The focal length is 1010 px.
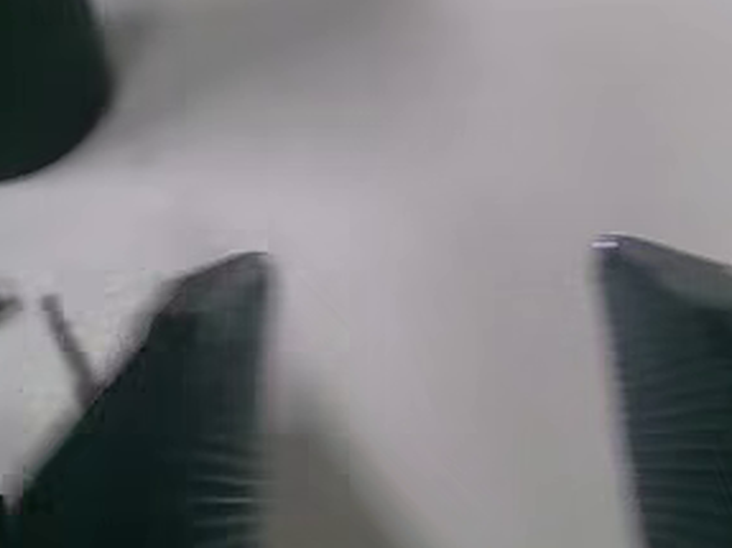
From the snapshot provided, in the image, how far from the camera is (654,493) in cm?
8.8

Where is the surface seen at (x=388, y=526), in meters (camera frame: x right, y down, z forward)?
(0.004, 0.046, 0.190)

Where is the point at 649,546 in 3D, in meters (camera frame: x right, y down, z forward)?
(0.024, 0.023, 0.088)

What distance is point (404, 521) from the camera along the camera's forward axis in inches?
7.48

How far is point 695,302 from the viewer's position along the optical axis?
0.082 meters

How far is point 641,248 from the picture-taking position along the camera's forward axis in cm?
9.8

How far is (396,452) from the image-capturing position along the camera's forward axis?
196mm

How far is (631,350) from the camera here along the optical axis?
0.308 ft

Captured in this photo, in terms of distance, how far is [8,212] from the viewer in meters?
0.260

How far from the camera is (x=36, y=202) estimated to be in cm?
26.1

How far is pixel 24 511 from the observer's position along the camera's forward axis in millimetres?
68
